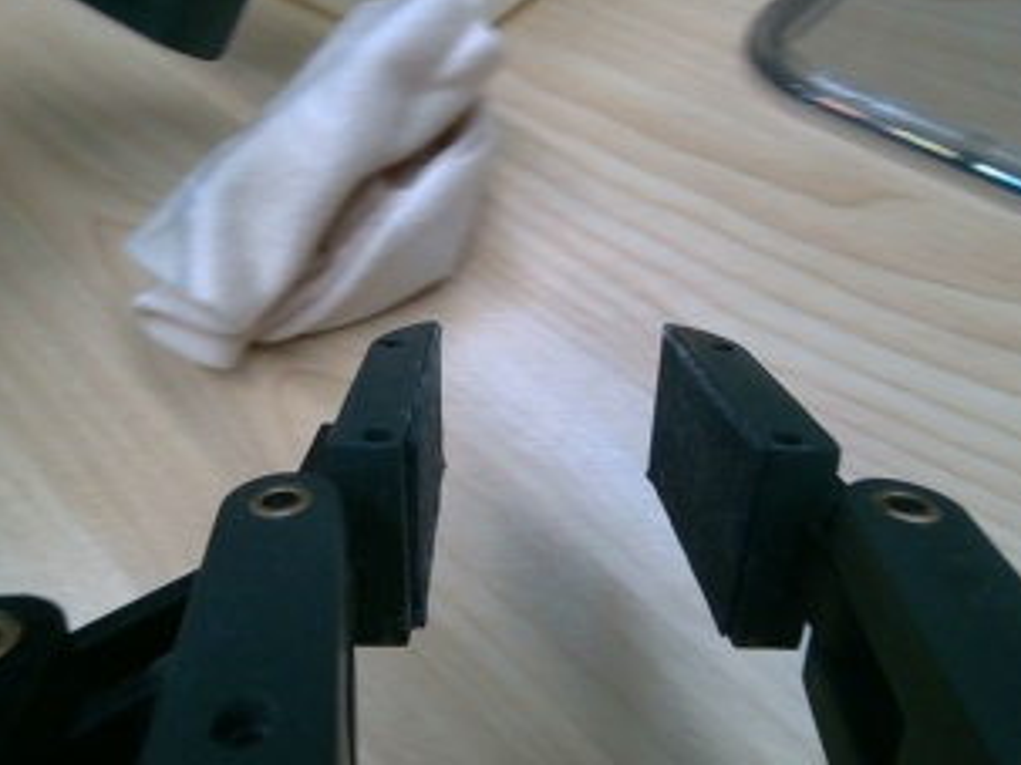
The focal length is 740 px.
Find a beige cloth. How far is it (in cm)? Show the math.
Position in the image: (315, 220)
Edge pixels: (189, 356), (498, 42)
Apparent span = √((498 − 189)² + (356 − 42)²) = 441 px
Actual span ≈ 9.1 cm
Distance from the camera = focal length × actual span / apparent span = 740 × 9.1 / 441 = 15.3 cm
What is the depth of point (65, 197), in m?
0.192
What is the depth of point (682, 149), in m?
0.187
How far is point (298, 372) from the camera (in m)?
0.155
